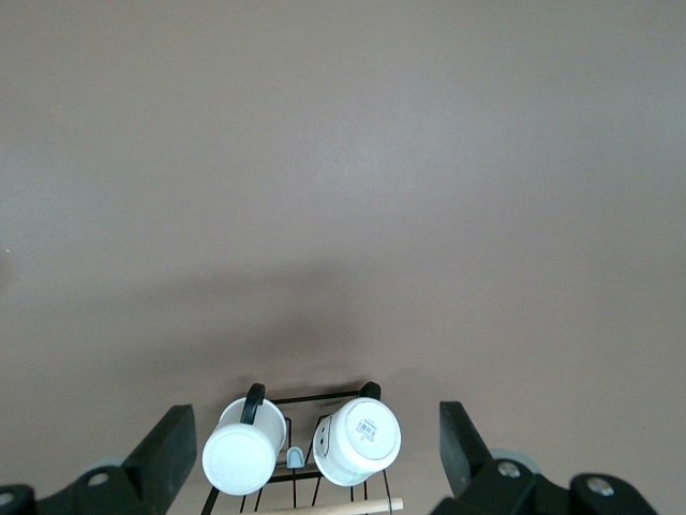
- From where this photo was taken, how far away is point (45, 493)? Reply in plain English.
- The camera is 25.4 inches from point (45, 493).
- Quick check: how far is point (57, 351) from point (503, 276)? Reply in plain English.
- About 26.8 inches, straight-line.
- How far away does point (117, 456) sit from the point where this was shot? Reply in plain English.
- Roughly 25.2 inches.
